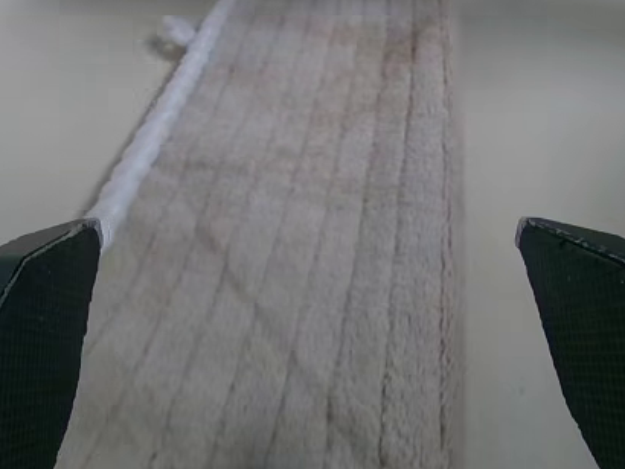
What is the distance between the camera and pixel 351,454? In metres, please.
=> 0.144
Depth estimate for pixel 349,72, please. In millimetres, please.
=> 259
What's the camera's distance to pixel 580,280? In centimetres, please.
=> 8.8
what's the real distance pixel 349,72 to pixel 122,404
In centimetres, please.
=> 17.2
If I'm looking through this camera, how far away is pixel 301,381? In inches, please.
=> 6.1
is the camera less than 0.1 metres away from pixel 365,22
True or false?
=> false
